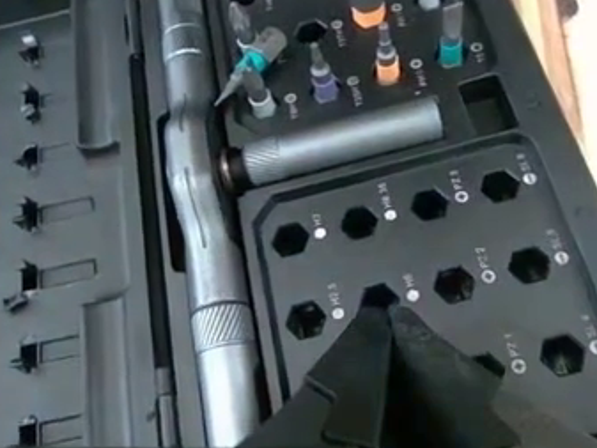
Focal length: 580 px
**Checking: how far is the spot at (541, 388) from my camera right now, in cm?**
Roughly 10.9 cm

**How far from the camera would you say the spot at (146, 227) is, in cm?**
Roughly 14.2 cm

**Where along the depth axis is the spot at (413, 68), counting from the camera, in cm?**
Roughly 14.6 cm

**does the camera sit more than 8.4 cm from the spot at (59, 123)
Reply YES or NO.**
YES

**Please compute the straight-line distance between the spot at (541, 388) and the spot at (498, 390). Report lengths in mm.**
Roughly 44 mm

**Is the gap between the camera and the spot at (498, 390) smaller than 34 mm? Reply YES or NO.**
NO

